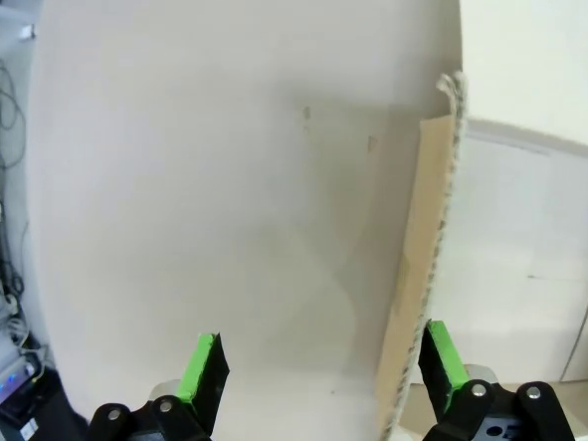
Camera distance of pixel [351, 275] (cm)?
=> 31.2
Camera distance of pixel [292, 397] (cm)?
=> 35.2
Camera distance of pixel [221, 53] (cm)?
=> 28.5
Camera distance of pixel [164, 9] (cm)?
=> 28.2
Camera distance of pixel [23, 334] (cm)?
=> 147.8
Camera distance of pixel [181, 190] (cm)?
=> 31.6
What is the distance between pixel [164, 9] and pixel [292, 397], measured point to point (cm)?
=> 40.8
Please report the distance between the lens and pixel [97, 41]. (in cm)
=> 29.5
